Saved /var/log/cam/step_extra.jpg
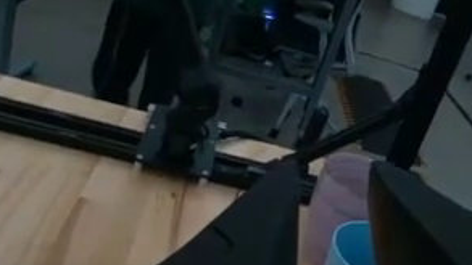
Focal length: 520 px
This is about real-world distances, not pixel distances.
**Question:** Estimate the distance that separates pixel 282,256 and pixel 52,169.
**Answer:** Estimated: 786 mm.

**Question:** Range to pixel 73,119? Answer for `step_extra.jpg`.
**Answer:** Roughly 917 mm.

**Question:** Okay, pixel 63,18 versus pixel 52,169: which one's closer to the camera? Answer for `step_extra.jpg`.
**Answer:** The closer one is pixel 52,169.

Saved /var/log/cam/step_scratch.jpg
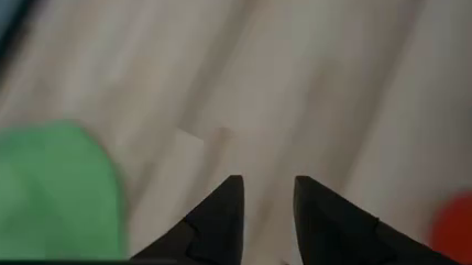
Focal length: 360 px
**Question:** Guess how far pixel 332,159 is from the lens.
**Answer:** The camera is 431 mm from pixel 332,159.

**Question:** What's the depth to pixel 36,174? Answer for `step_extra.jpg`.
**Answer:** That's 789 mm.

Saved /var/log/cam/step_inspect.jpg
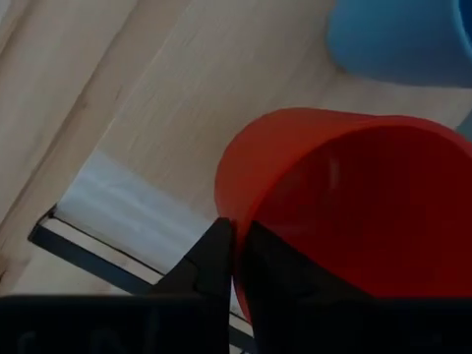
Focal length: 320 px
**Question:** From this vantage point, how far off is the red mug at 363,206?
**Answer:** About 154 mm from the camera.

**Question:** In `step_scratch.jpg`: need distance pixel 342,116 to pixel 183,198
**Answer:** The distance is about 219 mm.

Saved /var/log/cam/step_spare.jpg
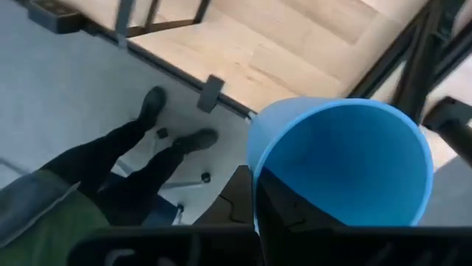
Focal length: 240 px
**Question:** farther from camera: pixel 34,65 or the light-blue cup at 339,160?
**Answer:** Pixel 34,65 is the farther one.

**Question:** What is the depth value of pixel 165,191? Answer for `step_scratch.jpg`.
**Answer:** 430 mm or so.

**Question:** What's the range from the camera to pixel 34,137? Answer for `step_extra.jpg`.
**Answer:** I'd say 868 mm.

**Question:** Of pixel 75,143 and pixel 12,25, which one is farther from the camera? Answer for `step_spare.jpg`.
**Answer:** Farther: pixel 75,143

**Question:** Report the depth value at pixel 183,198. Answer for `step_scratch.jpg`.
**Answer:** Approximately 428 mm.

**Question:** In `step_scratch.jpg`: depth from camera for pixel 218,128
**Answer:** 442 mm.

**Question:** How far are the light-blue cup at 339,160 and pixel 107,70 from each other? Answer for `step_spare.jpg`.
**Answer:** Somewhere around 1396 mm.

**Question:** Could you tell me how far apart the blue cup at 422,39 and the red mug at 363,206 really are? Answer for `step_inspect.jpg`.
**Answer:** roughly 72 mm

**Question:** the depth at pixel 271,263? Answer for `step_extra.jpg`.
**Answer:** I'd say 66 mm.

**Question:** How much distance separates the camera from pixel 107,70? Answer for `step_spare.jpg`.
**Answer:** It's roughly 1276 mm from the lens.

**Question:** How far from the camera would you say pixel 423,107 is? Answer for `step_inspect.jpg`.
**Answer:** Depth: 237 mm.

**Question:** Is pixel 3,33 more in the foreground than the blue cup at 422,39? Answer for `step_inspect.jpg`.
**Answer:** no

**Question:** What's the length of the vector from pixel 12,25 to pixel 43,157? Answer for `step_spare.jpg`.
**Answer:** roughly 873 mm

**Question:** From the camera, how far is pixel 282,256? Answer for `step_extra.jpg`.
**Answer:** Depth: 75 mm.

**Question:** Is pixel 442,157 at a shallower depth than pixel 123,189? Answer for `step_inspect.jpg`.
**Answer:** yes

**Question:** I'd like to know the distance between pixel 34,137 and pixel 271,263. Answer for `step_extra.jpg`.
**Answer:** Straight line: 863 mm.

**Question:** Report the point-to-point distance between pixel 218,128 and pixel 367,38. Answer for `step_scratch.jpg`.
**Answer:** That's roughly 224 mm.

